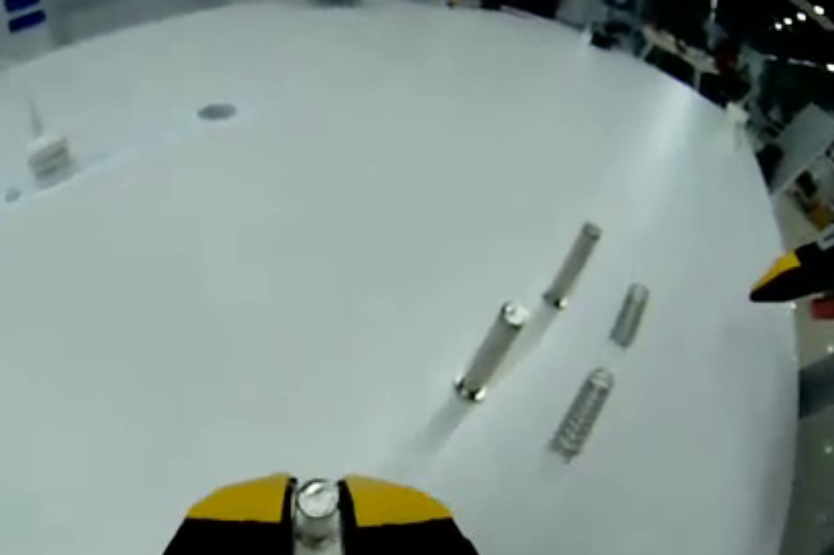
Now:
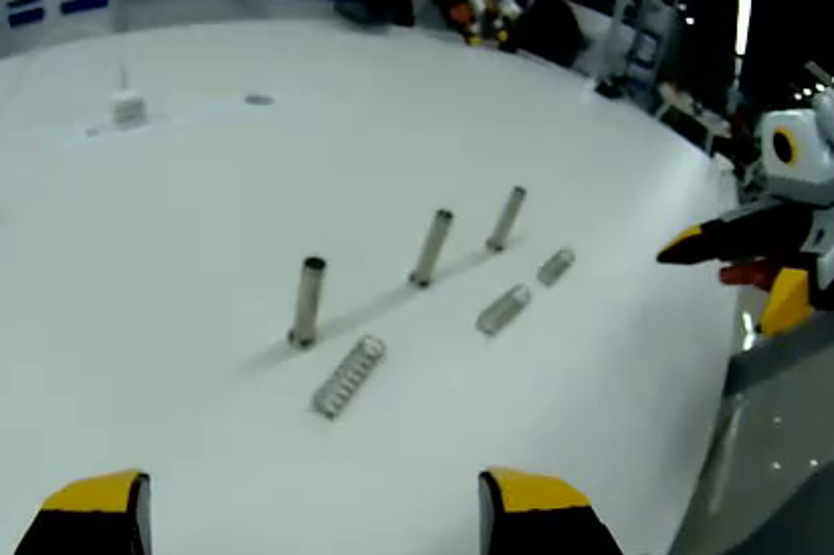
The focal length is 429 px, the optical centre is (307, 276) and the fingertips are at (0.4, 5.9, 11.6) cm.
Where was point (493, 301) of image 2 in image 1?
[575, 397]
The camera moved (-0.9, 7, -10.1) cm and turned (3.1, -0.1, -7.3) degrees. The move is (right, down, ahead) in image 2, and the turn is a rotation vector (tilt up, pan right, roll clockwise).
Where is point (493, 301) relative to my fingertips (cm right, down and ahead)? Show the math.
Same point in image 1: (575, 397)
Lens distortion: too large to triangulate
Estimated depth ~ 28.4 cm
Right of the camera ~ 13.2 cm
Down from the camera ~ 1.8 cm
Offset = (right, down, depth) - fingertips = (13.2, 1.8, 28.4) - (0.4, 5.9, 11.6) = (12.8, -4.1, 16.8) cm
Between the fingers? no
